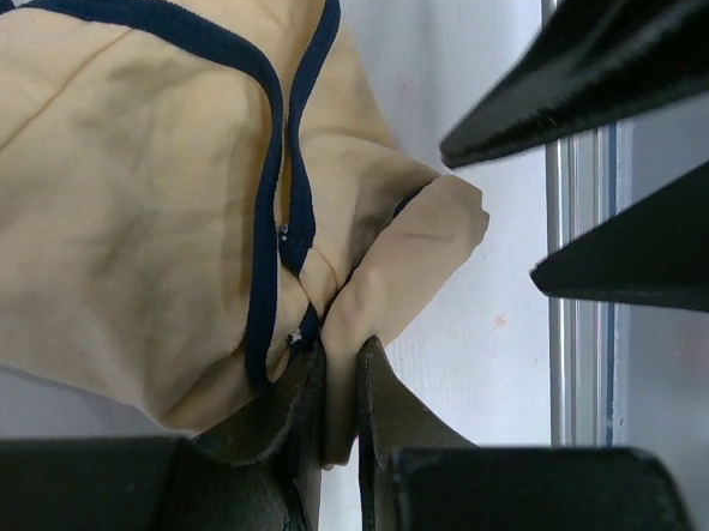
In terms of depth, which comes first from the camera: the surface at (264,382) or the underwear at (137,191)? The underwear at (137,191).
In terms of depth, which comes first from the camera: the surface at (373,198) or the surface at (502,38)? The surface at (373,198).
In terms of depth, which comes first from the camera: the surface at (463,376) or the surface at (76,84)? The surface at (76,84).
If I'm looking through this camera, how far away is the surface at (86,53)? Roughly 8.7 cm.
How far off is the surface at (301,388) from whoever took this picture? Roughly 10.0 cm.
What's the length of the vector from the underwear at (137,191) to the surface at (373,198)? Roughly 6.8 cm.
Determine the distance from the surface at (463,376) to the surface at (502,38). Roughly 15.3 cm.
